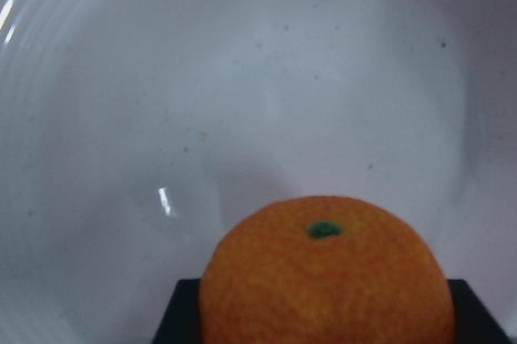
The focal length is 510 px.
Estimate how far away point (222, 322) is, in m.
0.120
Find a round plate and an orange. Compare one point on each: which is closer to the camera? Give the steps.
Round plate: at (175, 41), depth ~ 13.8 cm
Orange: at (323, 291), depth ~ 11.5 cm
Comparison: 11.5 < 13.8
Closer to the camera: orange
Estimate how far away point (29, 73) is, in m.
0.125
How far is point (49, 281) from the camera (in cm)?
14.7
